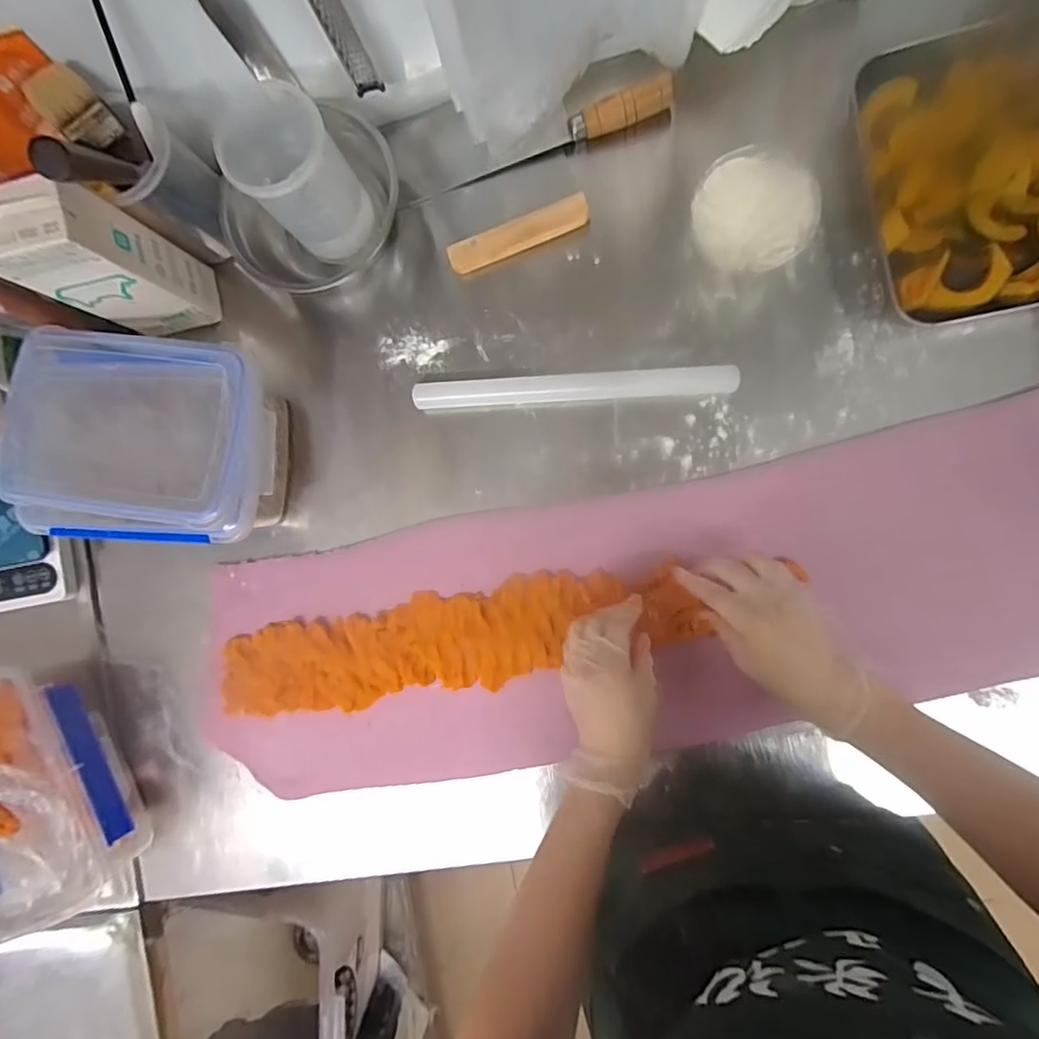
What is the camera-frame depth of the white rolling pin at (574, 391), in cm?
57.1
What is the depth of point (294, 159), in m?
0.498
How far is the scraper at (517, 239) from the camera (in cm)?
57.2
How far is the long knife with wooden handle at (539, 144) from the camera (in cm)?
58.3
